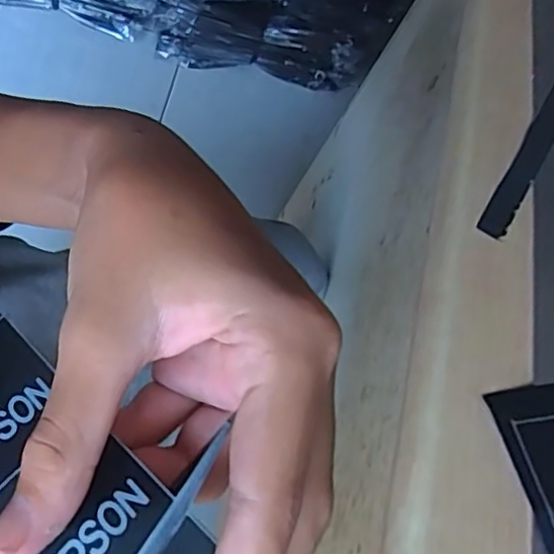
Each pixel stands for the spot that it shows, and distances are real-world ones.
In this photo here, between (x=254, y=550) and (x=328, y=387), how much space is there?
0.041 meters

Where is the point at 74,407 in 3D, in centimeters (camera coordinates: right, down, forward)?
(-5.2, 3.3, 15.6)

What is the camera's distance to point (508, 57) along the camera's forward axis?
379mm

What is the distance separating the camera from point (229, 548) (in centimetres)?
14.4

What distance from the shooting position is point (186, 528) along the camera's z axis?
158 millimetres

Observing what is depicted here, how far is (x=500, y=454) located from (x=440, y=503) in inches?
1.30

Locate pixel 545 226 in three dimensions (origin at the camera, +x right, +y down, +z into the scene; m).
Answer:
(0.121, -0.027, 0.338)

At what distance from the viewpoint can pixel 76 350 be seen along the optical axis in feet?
0.522

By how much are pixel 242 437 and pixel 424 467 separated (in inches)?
5.70

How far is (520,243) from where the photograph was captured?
1.081ft

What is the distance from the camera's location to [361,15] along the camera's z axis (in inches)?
44.78

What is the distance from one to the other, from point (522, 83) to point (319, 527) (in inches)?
11.18

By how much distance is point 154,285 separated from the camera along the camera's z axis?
162 mm

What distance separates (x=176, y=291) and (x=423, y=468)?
0.509 ft

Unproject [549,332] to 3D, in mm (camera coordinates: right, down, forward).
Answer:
(112, 21, 315)

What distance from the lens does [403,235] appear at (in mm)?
448

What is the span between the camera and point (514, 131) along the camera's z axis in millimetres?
351
